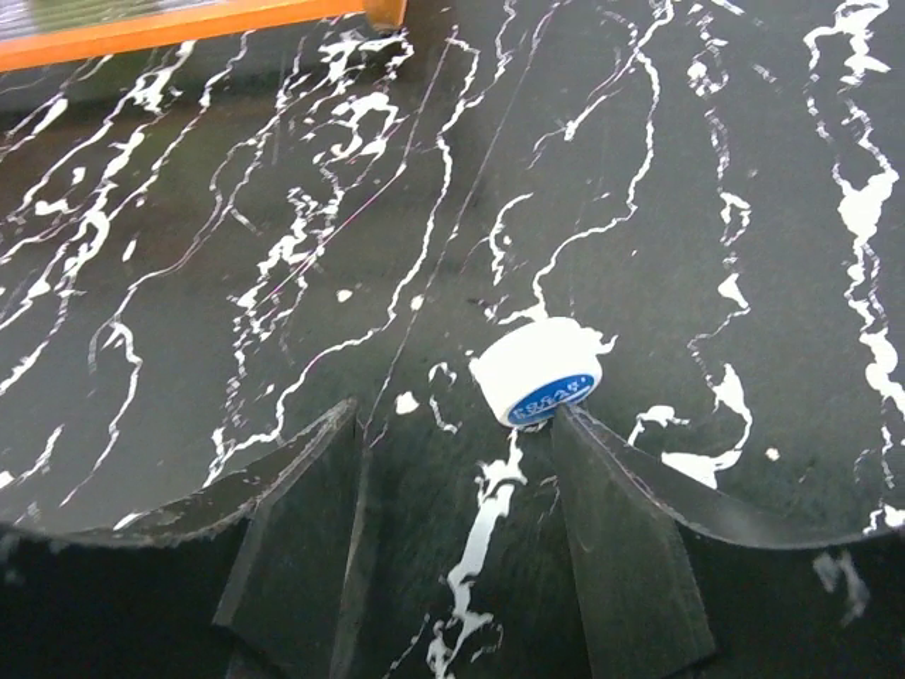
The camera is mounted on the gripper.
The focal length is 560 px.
Question: Does the gripper move toward the blue label when it travels right?
A: No B: Yes
Answer: B

Question: If the white bottle cap at pixel (542, 367) moves to the left, does it get farther from the gripper?
A: No B: Yes
Answer: A

